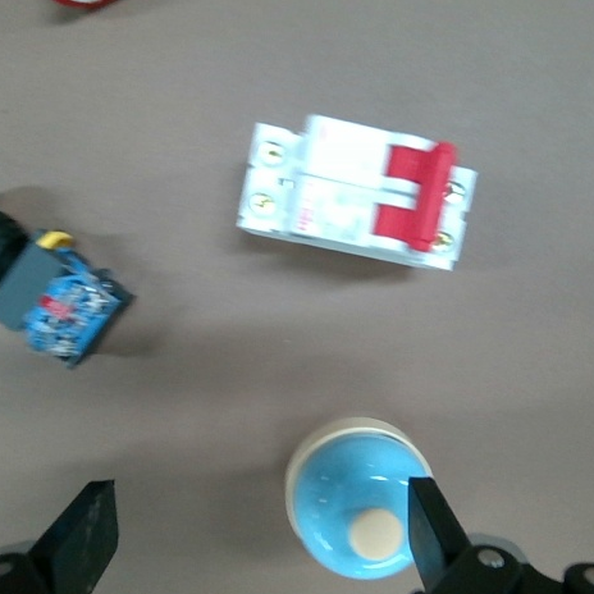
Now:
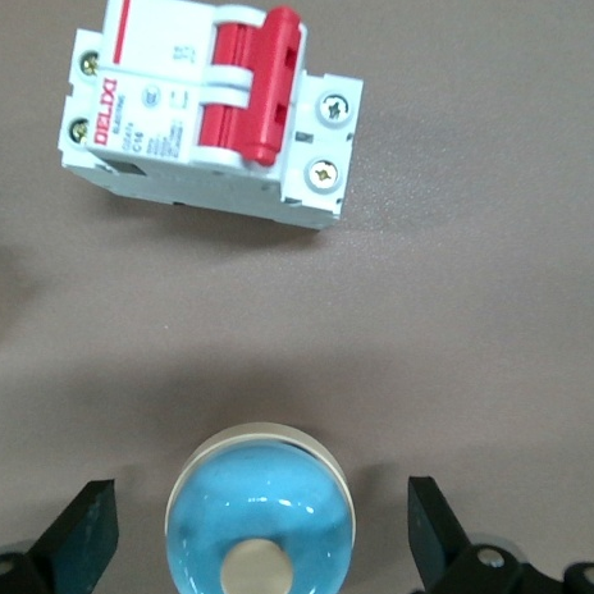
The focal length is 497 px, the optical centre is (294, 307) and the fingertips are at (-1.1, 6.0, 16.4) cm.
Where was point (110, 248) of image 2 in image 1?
[244, 277]
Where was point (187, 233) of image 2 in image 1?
[307, 266]
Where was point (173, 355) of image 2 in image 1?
[291, 363]
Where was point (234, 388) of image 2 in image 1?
[339, 389]
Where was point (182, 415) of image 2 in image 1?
[296, 407]
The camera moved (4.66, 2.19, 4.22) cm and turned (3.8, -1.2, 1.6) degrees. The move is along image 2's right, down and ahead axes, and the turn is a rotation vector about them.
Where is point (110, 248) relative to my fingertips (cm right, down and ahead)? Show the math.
Match in image 1: (244, 277)
Lens distortion: small
Without the rotation = (244, 277) rotated by (-3.8, 1.2, -1.6) degrees = (254, 311)
Disparity in x = 254 - 110 = 144 px
Pixels from centre = 254 - 294 = -40 px
Depth = (focal length · move right - pixels from centre · move ahead) / disparity = (497 · 4.66 - (-40) · 4.22) / 144 = (2316.02 - (-168.8)) / 144 = 2484.82 / 144 = 17.3 cm
Right of the camera = (x - centre x) · depth / focal length = (110 - 294) · 17.3 / 497 = -6.4 cm
Down from the camera = (y - centre y) · depth / focal length = (248 - 307) · 17.3 / 497 = -2.1 cm
From the fingertips = (right, down, depth) - fingertips = (-6.4, -2.1, 17.3) - (-1.1, 6.0, 16.4) = (-5.3, -8.1, 0.9) cm
Between the fingers? no
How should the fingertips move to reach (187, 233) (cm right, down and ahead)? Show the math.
Match in image 1: (307, 266)
Lens distortion: small
Without the rotation = (307, 266) rotated by (-3.8, 1.2, -1.6) degrees = (317, 299)
Disparity in x = 317 - 187 = 130 px
Pixels from centre = 317 - 294 = 23 px
Depth = (focal length · move right - pixels from centre · move ahead) / disparity = (497 · 4.66 - 23 · 4.22) / 130 = (2316.02 - 97.06) / 130 = 2218.96 / 130 = 17.1 cm
Right of the camera = (x - centre x) · depth / focal length = (187 - 294) · 17.1 / 497 = -3.7 cm
Down from the camera = (y - centre y) · depth / focal length = (233 - 307) · 17.1 / 497 = -2.5 cm
From the fingertips = (right, down, depth) - fingertips = (-3.7, -2.5, 17.1) - (-1.1, 6.0, 16.4) = (-2.6, -8.5, 0.7) cm
Between the fingers? no
